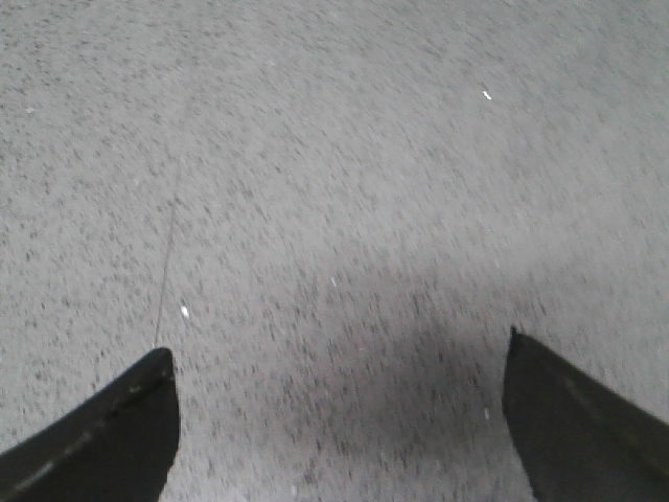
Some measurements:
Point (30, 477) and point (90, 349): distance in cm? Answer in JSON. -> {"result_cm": 22.7}
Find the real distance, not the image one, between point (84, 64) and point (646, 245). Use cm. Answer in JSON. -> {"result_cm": 37.2}
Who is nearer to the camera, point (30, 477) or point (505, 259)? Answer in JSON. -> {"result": "point (30, 477)"}
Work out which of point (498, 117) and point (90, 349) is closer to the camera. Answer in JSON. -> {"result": "point (90, 349)"}
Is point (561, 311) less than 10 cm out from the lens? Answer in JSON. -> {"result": false}
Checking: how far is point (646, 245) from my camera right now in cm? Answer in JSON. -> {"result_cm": 31.7}
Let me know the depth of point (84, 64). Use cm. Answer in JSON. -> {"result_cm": 33.7}
